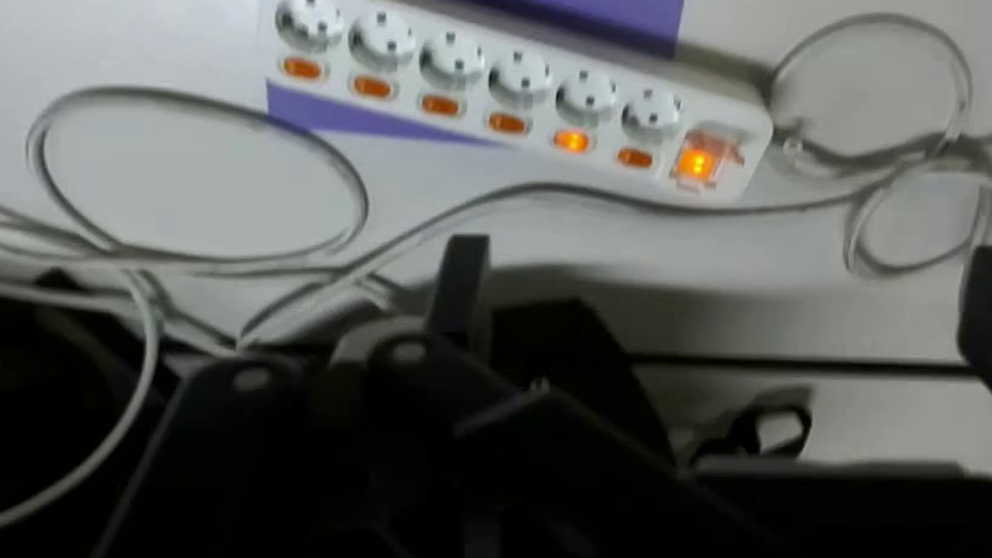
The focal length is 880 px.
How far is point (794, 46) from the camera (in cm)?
56.0
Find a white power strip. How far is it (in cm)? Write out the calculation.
Location: (398, 51)
Endpoints: (258, 12), (762, 154)
Size in the image = sqrt((762 - 258)^2 + (154 - 12)^2) = 524 px
Real size: about 31.3 cm
Distance = focal length * real size / size in the image = 880 * 31.3 / 524 = 52.6 cm
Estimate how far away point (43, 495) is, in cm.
62.1
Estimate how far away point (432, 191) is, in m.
0.614
